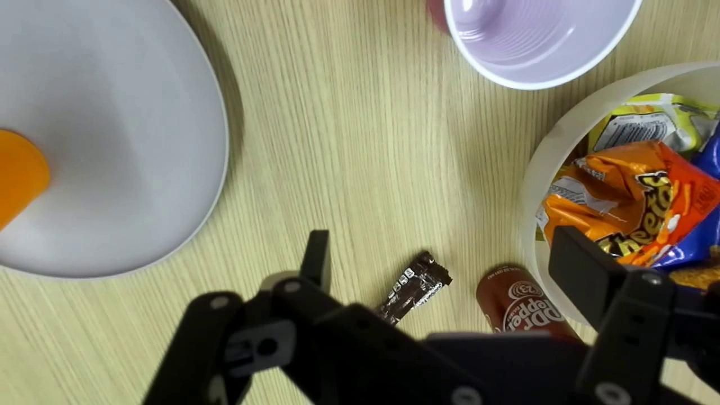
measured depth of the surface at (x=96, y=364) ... 40.9 cm
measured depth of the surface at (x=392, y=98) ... 31.6 cm
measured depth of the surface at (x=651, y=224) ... 24.0 cm
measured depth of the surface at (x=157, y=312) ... 38.3 cm
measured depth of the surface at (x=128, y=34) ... 28.2 cm
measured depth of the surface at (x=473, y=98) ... 31.8 cm
